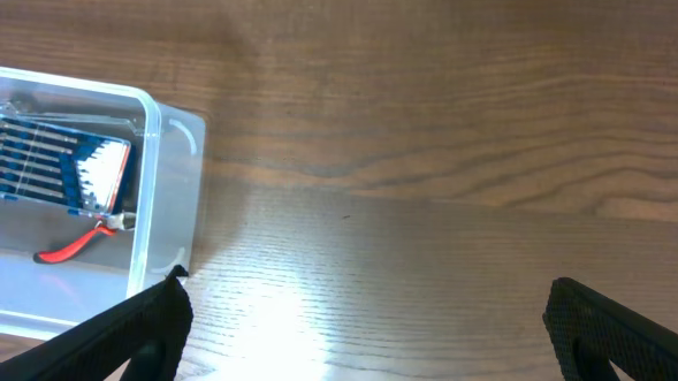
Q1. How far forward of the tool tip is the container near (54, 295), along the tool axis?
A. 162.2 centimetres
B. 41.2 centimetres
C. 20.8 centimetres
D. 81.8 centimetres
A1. C

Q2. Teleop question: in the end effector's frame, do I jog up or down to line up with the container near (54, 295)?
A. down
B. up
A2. A

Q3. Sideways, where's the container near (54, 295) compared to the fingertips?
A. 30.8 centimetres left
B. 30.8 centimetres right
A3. A

